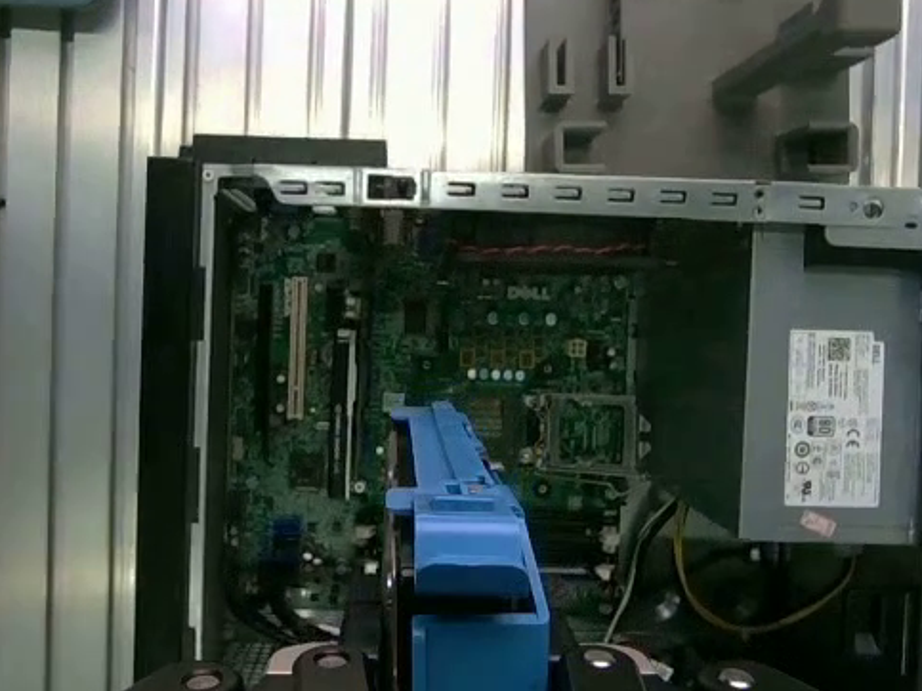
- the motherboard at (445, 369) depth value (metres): 0.469
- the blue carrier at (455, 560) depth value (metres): 0.119
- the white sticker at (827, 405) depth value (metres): 0.330
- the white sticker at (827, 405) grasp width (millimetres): 42
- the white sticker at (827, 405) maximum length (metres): 0.077
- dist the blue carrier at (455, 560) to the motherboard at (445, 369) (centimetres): 35.1
